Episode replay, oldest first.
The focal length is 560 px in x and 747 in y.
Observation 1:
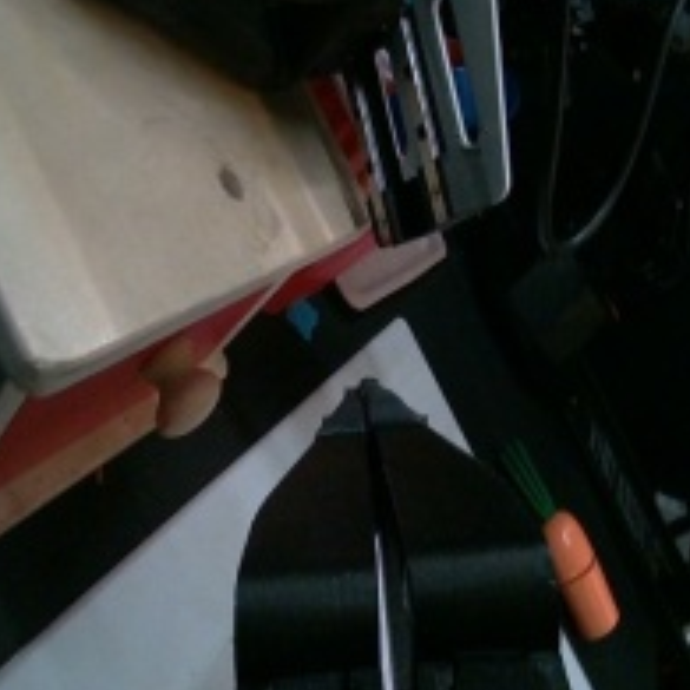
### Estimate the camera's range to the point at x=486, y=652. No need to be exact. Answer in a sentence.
The point at x=486, y=652 has a depth from the camera of 0.07 meters.

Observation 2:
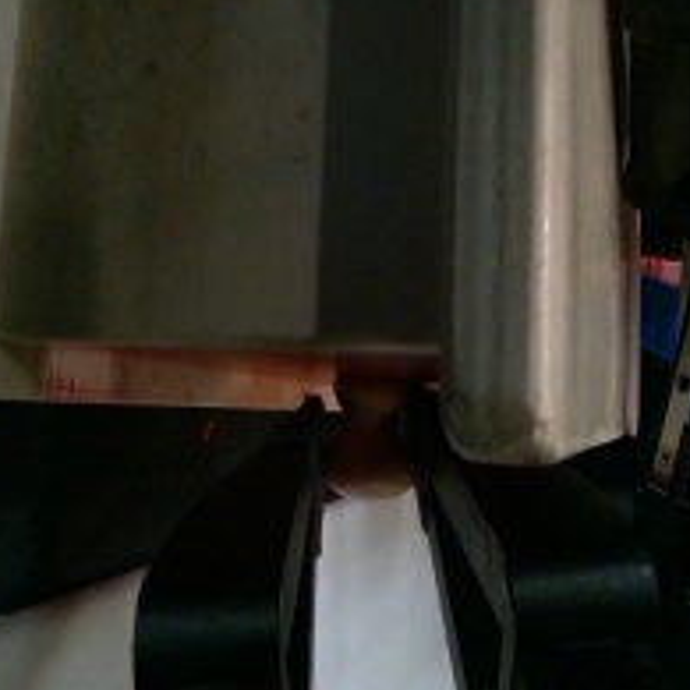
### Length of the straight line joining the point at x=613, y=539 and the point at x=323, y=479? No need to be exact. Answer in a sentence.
Measured in 3D, the distance from the point at x=613, y=539 to the point at x=323, y=479 is 0.06 meters.

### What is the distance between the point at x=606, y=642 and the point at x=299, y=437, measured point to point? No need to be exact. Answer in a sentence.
The distance separating the point at x=606, y=642 and the point at x=299, y=437 is roughly 0.06 meters.

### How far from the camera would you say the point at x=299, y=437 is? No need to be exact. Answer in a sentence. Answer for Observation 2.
Relative to the camera, the point at x=299, y=437 sits at a depth of 0.11 meters.

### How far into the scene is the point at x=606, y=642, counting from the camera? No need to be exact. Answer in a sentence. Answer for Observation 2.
Measured from the camera, the point at x=606, y=642 is 0.07 meters away.

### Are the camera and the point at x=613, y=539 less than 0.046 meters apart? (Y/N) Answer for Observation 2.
N.

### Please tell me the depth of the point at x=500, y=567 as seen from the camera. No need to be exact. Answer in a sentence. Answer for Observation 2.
The distance from the camera to the point at x=500, y=567 comes out to 0.08 meters.

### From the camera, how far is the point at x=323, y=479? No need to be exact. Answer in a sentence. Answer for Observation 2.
The depth of the point at x=323, y=479 is 0.12 meters.

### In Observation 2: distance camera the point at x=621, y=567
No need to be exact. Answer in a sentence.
The camera sees the point at x=621, y=567 at a depth of 0.07 meters.

